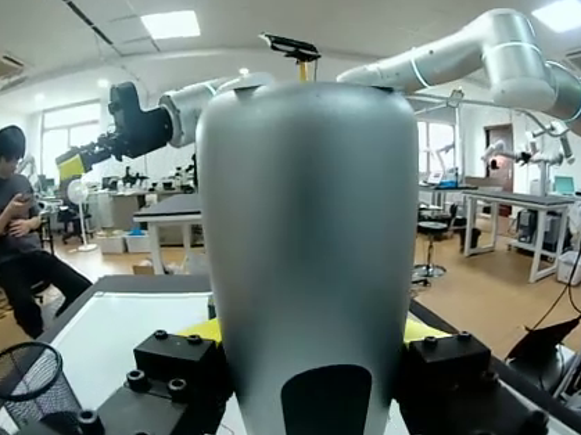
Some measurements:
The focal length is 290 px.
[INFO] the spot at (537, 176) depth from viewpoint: 163.5 inches
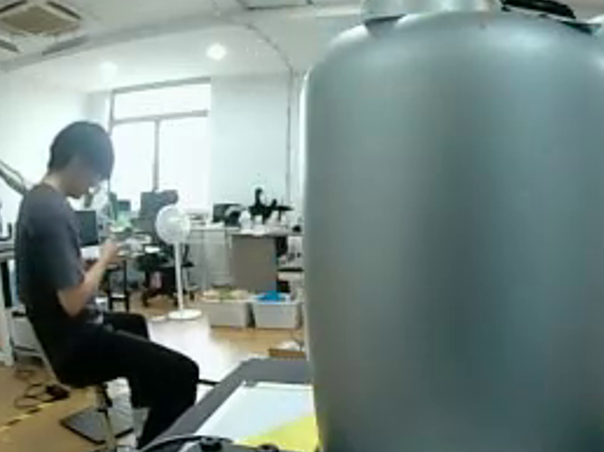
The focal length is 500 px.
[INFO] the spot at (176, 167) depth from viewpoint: 235.7 inches
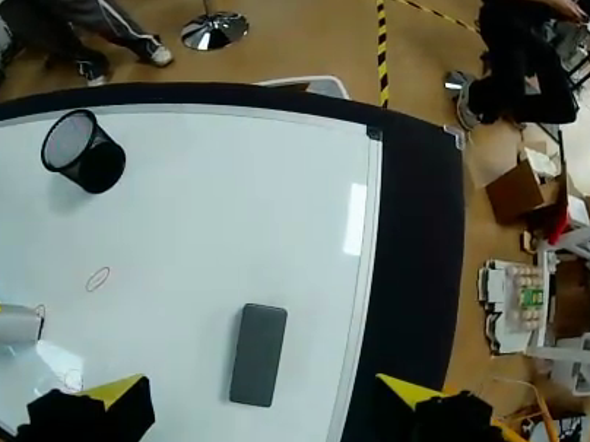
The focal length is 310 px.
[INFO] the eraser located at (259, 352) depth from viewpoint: 11.8 inches
